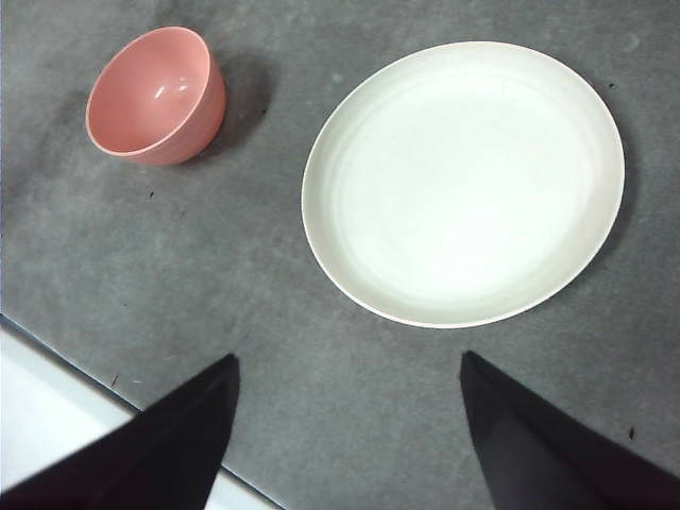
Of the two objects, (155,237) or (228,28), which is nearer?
(155,237)

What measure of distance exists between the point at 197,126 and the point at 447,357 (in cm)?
25.1

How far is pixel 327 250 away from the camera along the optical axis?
323 mm

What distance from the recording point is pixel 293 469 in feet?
0.987

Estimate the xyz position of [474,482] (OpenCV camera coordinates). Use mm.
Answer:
(70, 127, 267)

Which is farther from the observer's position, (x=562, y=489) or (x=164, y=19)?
(x=164, y=19)

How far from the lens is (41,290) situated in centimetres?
42.0

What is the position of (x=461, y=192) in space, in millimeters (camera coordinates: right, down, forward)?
(76, -41, 321)

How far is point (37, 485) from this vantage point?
2.74 inches

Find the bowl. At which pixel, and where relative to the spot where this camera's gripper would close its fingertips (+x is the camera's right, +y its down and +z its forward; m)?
[154,94], offset (-0.172, -0.171, 0.302)

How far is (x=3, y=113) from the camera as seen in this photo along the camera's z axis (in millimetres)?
524

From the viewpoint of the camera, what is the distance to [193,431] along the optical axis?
9.4 cm

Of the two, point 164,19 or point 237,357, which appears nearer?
point 237,357

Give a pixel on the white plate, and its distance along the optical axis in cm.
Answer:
[463, 181], 32.3 cm

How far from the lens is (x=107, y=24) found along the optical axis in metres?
0.514

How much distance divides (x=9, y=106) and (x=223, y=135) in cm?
29.4

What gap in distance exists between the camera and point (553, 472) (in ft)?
0.254

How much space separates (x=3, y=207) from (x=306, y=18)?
346 millimetres

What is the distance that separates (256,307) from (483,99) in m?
0.219
